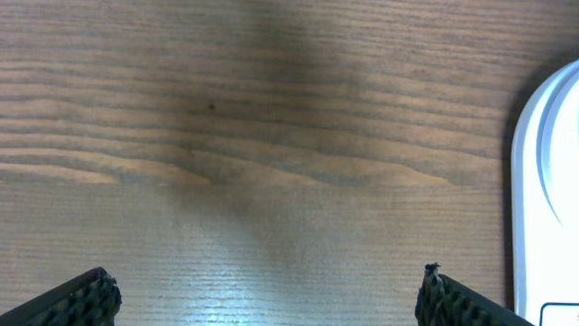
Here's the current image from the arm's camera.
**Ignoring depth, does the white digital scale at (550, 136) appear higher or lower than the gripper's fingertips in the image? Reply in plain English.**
The white digital scale at (550, 136) is higher in the image.

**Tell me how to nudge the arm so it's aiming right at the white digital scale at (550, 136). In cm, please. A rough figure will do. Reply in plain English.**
Roughly 17 cm right and 1 cm up.

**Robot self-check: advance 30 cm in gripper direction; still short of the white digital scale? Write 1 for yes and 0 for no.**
0

